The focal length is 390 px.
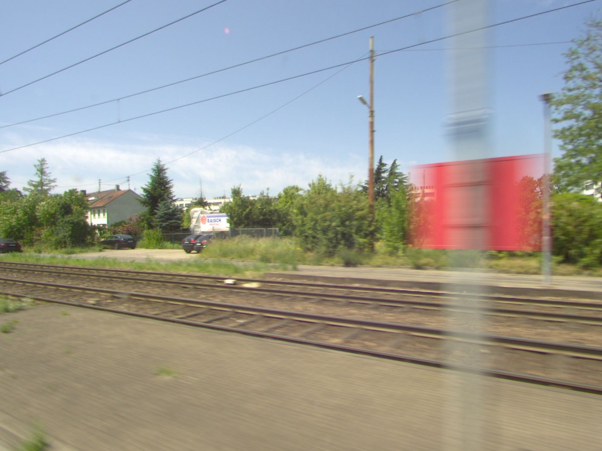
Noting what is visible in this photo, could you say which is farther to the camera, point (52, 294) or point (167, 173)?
point (167, 173)

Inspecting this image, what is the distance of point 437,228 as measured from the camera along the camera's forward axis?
6.43 feet

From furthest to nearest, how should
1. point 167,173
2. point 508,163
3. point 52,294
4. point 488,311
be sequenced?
point 167,173 → point 52,294 → point 488,311 → point 508,163

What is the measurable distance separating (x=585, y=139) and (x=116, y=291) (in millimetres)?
29547

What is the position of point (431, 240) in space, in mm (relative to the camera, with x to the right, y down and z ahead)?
(670, 71, 1973)

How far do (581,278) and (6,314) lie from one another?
53.5 ft

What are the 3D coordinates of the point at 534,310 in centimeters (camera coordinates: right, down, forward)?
(478, 166, 774)

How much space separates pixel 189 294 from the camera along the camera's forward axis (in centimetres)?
1036

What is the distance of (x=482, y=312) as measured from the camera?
7.25 metres

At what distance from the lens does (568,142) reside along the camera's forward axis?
24.0 meters

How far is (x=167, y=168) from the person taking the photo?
150 feet

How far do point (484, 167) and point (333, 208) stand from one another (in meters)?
19.3

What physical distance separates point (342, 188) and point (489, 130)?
19.7 metres

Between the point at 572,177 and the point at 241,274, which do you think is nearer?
the point at 241,274

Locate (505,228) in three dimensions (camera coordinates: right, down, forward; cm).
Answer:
(96, 1, 179)

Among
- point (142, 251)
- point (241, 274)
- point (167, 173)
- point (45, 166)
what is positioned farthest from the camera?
point (45, 166)

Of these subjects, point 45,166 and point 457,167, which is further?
point 45,166

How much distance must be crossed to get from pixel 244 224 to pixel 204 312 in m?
26.2

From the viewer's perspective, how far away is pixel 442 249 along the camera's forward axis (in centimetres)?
195

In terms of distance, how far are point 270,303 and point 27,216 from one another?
136ft

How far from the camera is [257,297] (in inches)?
388

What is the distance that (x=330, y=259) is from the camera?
794 inches

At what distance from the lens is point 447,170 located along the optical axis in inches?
76.0
